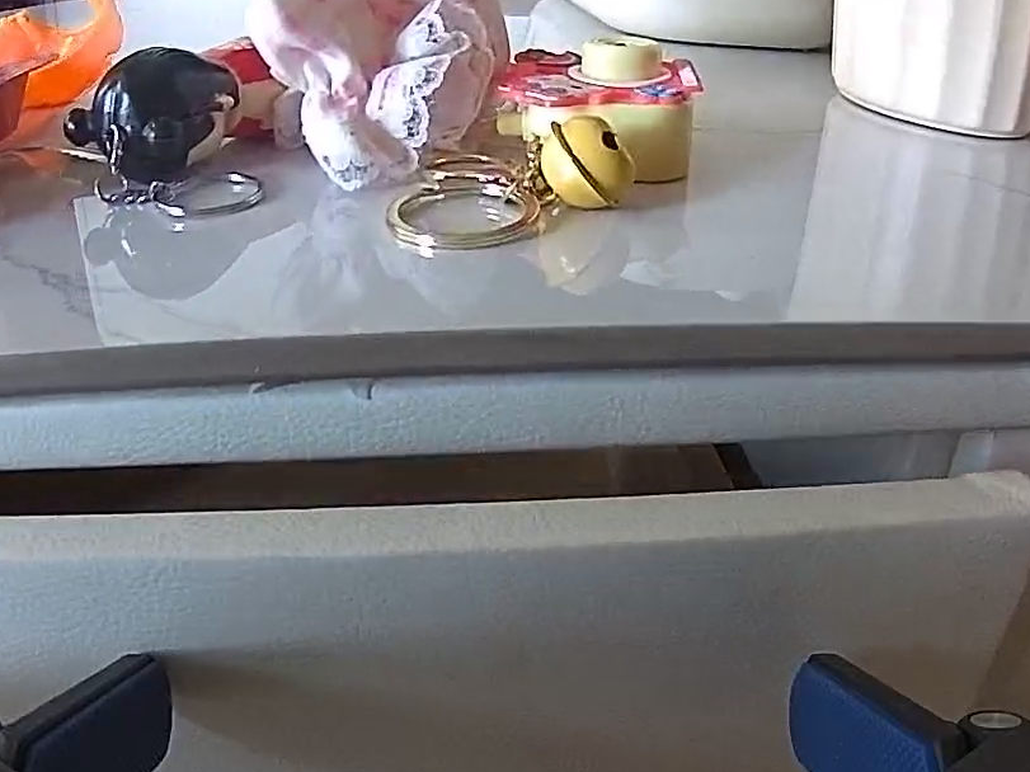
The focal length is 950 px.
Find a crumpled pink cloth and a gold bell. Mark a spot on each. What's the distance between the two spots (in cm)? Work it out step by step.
Crumpled pink cloth: pixel (385, 24), depth ≈ 19.5 cm
Gold bell: pixel (591, 160), depth ≈ 17.9 cm
Offset across the image ≈ 5.7 cm
Depth offset = 19.5 - 17.9 = 1.6 cm
Total distance = √(offset across the image² + depth offset²) = √(5.7² + 1.6²) = 5.9 cm
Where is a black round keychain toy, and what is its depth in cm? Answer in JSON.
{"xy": [163, 113], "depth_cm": 19.3}
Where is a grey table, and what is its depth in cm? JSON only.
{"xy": [912, 240], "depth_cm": 17.8}
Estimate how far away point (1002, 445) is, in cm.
15.5
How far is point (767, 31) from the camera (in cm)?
34.5
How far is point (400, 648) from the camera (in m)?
0.124
